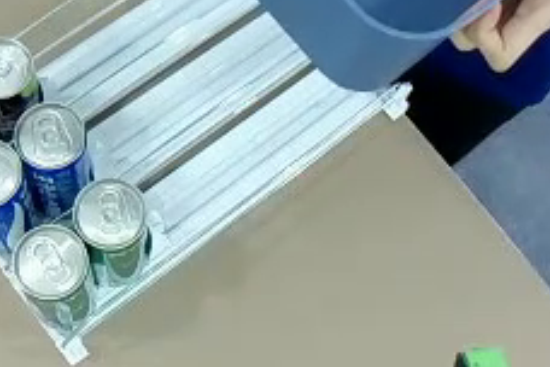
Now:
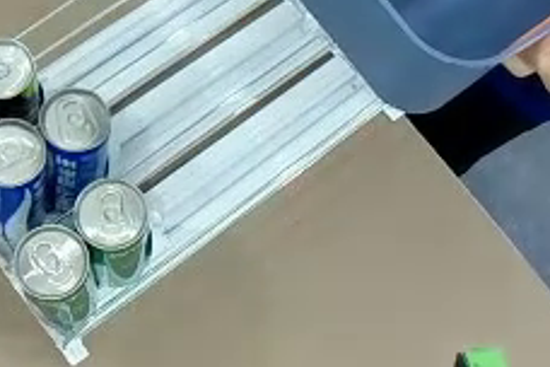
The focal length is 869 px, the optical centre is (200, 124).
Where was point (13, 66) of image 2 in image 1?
[12, 65]
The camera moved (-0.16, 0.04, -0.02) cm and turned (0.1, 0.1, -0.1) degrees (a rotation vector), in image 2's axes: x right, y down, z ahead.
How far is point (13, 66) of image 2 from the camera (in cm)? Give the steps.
Same point in image 1: (12, 65)
Lens distortion: small
Corrected for the turn = (12, 65) rotated by (-0.1, -0.1, 0.1) degrees = (11, 66)
Disparity in x = 11 - 13 = -2 px, too small to triangulate
Depth by eye ≈ 64.6 cm
